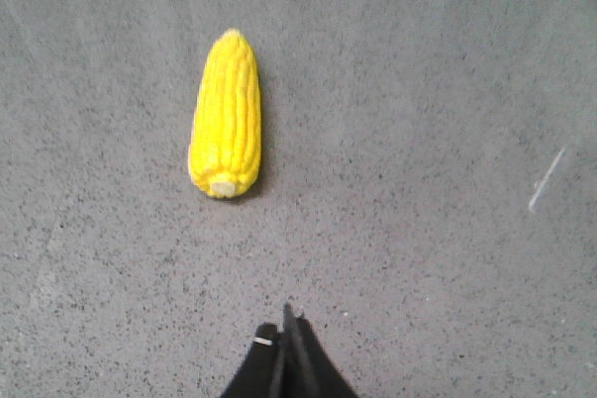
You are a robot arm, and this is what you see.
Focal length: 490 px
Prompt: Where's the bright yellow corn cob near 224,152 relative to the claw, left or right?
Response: Left.

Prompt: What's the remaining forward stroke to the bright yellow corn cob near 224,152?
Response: 230 mm.

